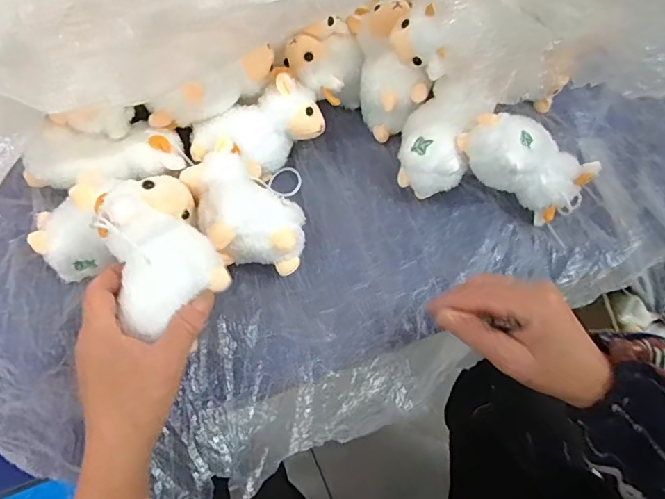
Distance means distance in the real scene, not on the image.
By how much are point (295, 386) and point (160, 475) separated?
111 mm

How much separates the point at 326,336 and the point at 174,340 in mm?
123

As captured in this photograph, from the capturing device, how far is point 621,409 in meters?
0.29

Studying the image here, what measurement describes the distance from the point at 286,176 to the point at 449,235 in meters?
0.16

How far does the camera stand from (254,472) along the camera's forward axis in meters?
0.34

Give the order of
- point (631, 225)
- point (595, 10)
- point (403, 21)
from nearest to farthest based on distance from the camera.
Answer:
point (595, 10), point (403, 21), point (631, 225)

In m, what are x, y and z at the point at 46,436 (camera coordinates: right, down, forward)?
(-0.190, 0.124, 0.315)

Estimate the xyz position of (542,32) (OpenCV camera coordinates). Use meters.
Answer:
(0.167, -0.172, 0.377)

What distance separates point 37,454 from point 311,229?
0.26 metres

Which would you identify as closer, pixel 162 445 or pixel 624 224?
pixel 162 445

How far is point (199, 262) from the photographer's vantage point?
1.079 feet

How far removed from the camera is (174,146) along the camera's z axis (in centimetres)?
41.8

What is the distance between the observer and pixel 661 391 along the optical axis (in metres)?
0.29

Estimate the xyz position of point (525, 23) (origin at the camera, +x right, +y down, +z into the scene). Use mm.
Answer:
(152, -178, 373)

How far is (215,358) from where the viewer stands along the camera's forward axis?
37.1 cm

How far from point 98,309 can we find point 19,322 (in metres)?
0.11

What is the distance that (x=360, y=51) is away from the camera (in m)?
0.45

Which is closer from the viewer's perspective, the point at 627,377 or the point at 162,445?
the point at 627,377

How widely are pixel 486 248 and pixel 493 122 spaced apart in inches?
4.35

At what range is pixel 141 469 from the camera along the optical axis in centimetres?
28.5

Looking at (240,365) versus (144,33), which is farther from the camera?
(240,365)

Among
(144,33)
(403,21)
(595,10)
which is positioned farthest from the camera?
(403,21)

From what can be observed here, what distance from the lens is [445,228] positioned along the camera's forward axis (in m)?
0.44
